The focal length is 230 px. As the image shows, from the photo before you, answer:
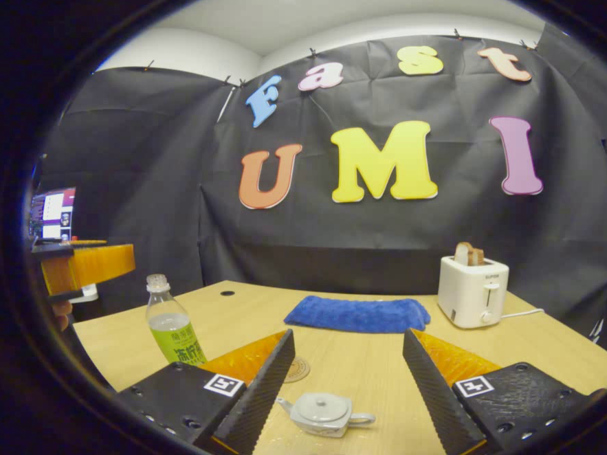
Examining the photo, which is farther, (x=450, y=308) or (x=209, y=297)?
(x=209, y=297)

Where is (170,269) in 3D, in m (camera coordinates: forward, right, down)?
(0.944, -0.655, 0.203)

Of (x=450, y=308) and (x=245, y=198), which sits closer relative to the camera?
(x=450, y=308)

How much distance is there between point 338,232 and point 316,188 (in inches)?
7.69

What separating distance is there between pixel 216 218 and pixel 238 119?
2.017 ft

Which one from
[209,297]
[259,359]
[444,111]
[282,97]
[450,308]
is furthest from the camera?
[282,97]

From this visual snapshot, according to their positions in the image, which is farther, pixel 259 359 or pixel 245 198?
pixel 245 198

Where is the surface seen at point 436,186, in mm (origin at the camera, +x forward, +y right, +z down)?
(561, 371, -145)

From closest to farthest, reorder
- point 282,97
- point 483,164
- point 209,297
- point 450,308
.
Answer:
point 450,308 < point 483,164 < point 209,297 < point 282,97

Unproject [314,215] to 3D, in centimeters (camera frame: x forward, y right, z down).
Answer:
(77.2, 3.7, -4.8)

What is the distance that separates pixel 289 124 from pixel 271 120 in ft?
0.42

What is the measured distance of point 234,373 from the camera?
0.08m

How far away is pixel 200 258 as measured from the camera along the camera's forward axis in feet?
3.55

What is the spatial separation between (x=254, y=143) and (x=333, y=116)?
39.7 cm

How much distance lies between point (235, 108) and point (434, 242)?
4.192 ft

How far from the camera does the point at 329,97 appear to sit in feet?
2.64

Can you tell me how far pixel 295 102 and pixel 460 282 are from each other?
1.02 m

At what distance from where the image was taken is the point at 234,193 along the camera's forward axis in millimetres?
988

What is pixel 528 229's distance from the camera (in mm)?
398

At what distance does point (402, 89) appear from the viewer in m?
0.64

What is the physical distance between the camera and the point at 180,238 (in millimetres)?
998

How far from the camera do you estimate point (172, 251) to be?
96.1 centimetres

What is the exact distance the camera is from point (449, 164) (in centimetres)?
53.6
